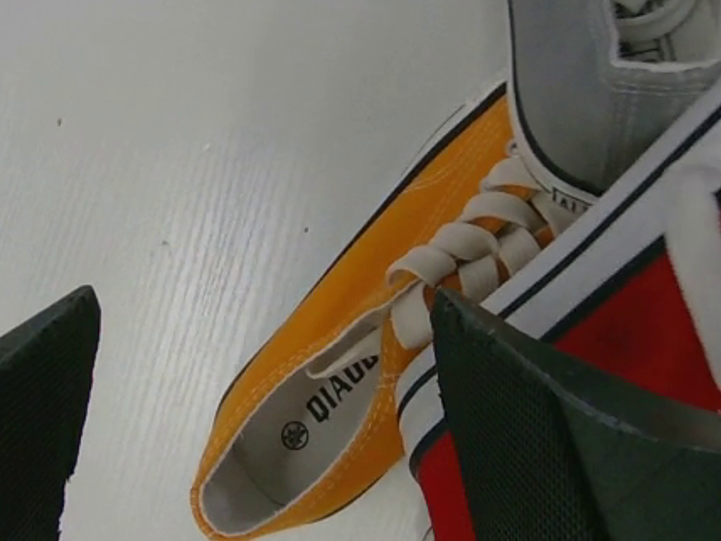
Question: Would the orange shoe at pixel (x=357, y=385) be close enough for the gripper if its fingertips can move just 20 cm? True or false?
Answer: True

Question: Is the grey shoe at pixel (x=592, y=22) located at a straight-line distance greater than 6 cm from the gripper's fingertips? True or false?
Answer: True

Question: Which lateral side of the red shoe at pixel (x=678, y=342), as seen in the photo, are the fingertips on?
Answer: left

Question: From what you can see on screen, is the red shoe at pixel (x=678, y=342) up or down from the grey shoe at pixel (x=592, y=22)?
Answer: down

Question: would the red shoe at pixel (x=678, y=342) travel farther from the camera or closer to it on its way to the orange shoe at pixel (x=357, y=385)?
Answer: farther

